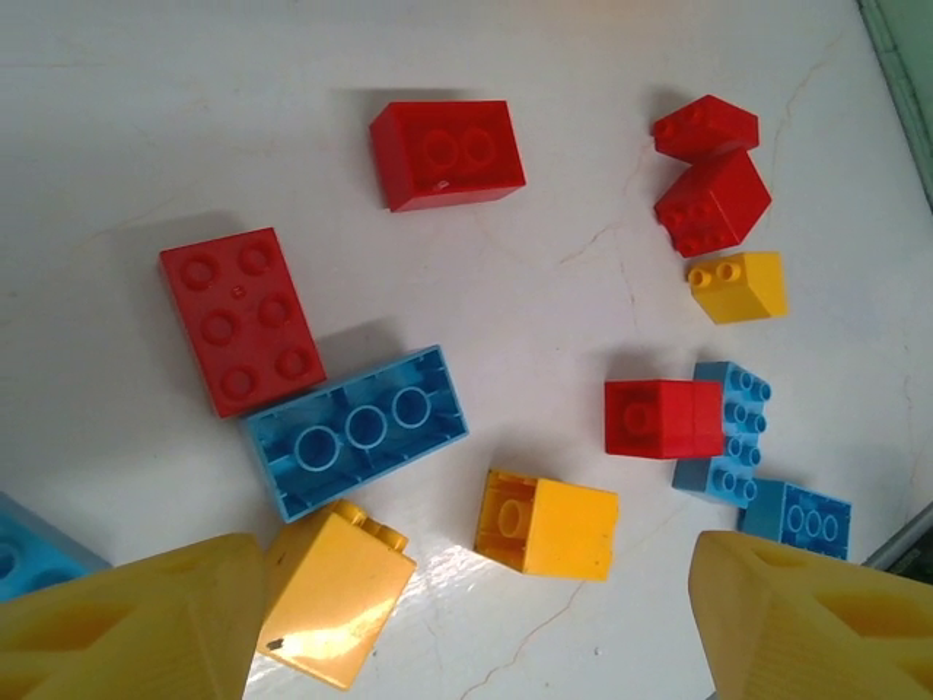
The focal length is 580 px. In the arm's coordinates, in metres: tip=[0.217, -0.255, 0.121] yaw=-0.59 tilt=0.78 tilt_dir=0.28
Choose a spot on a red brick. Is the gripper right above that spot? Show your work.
Red brick: at (445, 153)
Where the gripper would land: (324, 504)
Gap right in the image: about 0.041 m
Gap up in the image: about 0.113 m
Image right, in the arm's axes = (cos(yaw), sin(yaw)) = (cos(-0.59), sin(-0.59)) = (0.831, -0.556)
Image up, in the arm's axes = (-sin(yaw), cos(yaw)) = (0.556, 0.831)
Move = gap right * image right + gap up * image up = 0.041 * (0.831, -0.556) + 0.113 * (0.556, 0.831) = (0.097, 0.071) m
Target = tip + move = (0.217, -0.255) + (0.097, 0.071) = (0.314, -0.184) m
Length of the move = sqrt(0.097^2 + 0.071^2) = 0.120 m
Lined up (within 0.02 m)? 0.120 >= 0.02, so no
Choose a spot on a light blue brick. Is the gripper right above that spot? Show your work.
Light blue brick: at (357, 429)
Where the gripper would land: (324, 504)
Gap right in the image: about 0.013 m
Gap up in the image: about 0.021 m
Image right, in the arm's axes = (cos(yaw), sin(yaw)) = (cos(-0.59), sin(-0.59)) = (0.831, -0.556)
Image up, in the arm's axes = (-sin(yaw), cos(yaw)) = (0.556, 0.831)
Move = gap right * image right + gap up * image up = 0.013 * (0.831, -0.556) + 0.021 * (0.556, 0.831) = (0.022, 0.010) m
Target = tip + move = (0.217, -0.255) + (0.022, 0.010) = (0.239, -0.245) m
Length of the move = sqrt(0.022^2 + 0.010^2) = 0.024 m
Lined up (within 0.02 m)? 0.024 >= 0.02, so no
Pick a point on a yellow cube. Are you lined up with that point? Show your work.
Yellow cube: at (547, 522)
Where the gripper would land: (324, 504)
Gap right in the image: about 0.075 m
Gap up in the image: about -0.013 m
Image right, in the arm's axes = (cos(yaw), sin(yaw)) = (cos(-0.59), sin(-0.59)) = (0.831, -0.556)
Image up, in the arm's axes = (-sin(yaw), cos(yaw)) = (0.556, 0.831)
Move = gap right * image right + gap up * image up = 0.075 * (0.831, -0.556) + (-0.013) * (0.556, 0.831) = (0.055, -0.053) m
Target = tip + move = (0.217, -0.255) + (0.055, -0.053) = (0.272, -0.308) m
Length of the move = sqrt(0.055^2 + (-0.053)^2) = 0.076 m
Lined up (within 0.02 m)? 0.076 >= 0.02, so no
